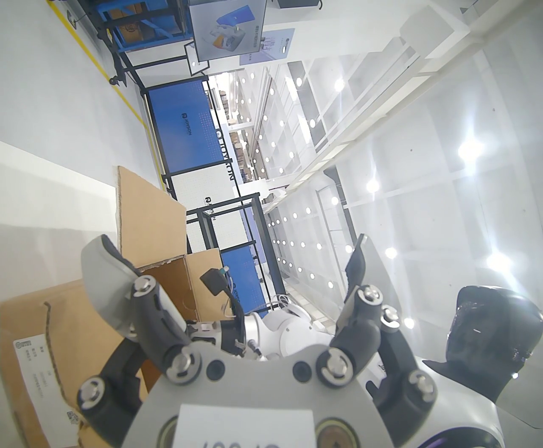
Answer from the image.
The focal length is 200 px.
nearer to lens (the spot at (473, 123) / the spot at (409, 275)) = the spot at (473, 123)
the spot at (388, 37) distance from viewpoint = 3.1 meters
camera range to the spot at (350, 116) = 4.7 meters
proximity winner the spot at (383, 84) vs the spot at (152, 54) = the spot at (152, 54)
the spot at (201, 116) depth estimate = 3.2 meters
